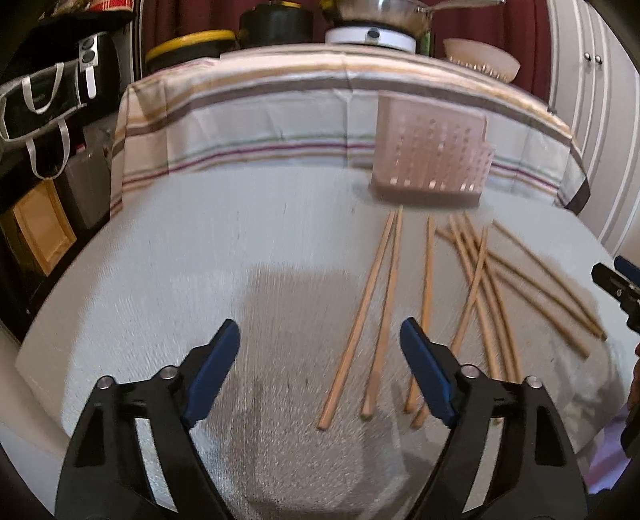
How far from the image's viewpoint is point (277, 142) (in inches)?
18.94

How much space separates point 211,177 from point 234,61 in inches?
11.49

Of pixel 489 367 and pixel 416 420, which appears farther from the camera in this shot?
pixel 489 367

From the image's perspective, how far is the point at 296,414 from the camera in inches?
4.97

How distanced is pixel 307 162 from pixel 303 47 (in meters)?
0.29

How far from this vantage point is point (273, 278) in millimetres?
211

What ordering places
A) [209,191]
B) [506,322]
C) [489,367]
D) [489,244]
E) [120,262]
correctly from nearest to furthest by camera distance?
[489,367] < [506,322] < [120,262] < [489,244] < [209,191]

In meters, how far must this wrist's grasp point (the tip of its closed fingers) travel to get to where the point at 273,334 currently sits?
0.06

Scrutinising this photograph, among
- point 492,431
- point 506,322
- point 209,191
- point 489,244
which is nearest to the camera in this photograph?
point 492,431

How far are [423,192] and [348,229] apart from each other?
0.14 metres

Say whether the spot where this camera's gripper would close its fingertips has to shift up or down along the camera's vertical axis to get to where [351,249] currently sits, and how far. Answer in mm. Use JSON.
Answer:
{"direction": "up", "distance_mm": 44}

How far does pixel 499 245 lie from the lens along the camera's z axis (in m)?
0.26

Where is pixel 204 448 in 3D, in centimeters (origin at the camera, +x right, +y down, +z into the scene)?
(-6.9, 11.4, 10.2)

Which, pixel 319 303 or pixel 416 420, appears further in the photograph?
pixel 319 303

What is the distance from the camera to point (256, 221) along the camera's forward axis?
0.28m

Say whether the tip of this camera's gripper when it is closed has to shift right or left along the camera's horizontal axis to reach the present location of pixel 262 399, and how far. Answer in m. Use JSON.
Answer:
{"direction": "left", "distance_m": 0.036}

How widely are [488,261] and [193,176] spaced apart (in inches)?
18.89

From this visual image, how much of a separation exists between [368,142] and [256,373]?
18.51 inches

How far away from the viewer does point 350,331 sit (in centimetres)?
17.3

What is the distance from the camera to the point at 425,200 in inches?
12.54

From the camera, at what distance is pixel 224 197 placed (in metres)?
0.33

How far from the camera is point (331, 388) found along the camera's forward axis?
140mm

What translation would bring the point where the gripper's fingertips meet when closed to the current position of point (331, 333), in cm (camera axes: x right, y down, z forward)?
(0.8, 1.9, 4.1)

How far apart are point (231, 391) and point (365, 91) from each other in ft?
1.66

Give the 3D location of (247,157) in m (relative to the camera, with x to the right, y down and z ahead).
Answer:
(-0.164, -0.228, 0.504)

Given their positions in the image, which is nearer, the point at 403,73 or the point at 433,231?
the point at 433,231

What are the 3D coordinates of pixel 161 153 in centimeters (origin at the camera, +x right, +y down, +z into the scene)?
(-40.9, -27.1, 49.6)
